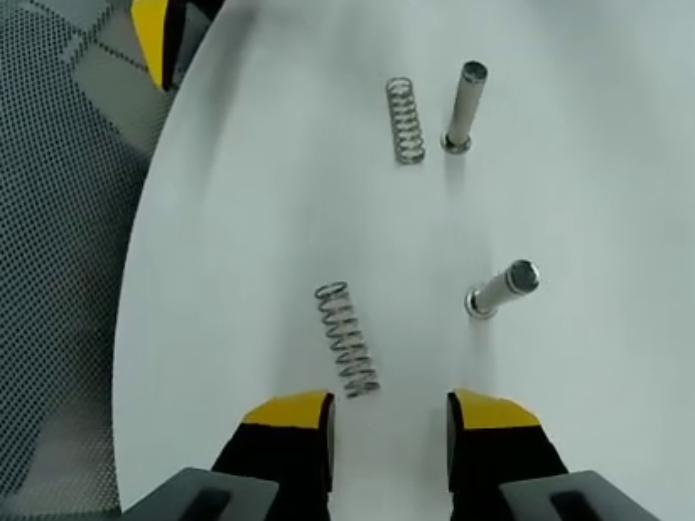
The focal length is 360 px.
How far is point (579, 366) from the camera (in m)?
0.149
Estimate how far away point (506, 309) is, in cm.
16.1
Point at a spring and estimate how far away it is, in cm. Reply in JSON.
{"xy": [343, 334], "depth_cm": 15.8}
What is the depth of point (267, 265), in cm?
17.2
